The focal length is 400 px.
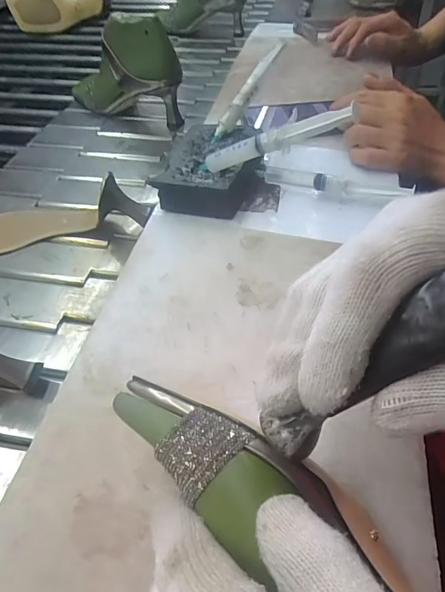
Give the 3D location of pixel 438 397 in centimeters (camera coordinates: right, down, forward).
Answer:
(7.5, 3.5, 12.9)

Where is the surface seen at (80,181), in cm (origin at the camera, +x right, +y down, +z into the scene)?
(-19.2, -15.3, 59.6)

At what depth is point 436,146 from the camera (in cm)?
45.2

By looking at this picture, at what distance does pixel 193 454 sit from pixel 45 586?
11.9 cm

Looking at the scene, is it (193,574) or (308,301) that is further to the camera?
(308,301)

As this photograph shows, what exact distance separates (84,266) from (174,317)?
0.610ft

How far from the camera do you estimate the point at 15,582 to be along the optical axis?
20.5 centimetres

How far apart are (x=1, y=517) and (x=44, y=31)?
3.850ft

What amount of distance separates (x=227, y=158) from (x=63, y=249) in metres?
0.221

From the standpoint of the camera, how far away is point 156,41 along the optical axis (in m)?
0.611

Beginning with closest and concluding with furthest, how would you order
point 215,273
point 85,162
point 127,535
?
point 127,535
point 215,273
point 85,162

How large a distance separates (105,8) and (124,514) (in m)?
1.275

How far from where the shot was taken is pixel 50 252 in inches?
19.05

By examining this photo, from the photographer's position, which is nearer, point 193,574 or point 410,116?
point 193,574

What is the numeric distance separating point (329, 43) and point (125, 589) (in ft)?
2.609

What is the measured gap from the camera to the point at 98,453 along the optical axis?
0.821 ft

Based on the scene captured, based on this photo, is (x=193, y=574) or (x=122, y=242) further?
(x=122, y=242)

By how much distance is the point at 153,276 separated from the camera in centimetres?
36.4

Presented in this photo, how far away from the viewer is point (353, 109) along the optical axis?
0.313 metres

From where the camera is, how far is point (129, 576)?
0.202 meters

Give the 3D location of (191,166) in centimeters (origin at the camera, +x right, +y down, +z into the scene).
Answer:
(-2.9, -12.6, 42.4)

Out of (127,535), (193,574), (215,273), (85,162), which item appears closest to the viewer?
(193,574)

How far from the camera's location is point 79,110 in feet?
2.491
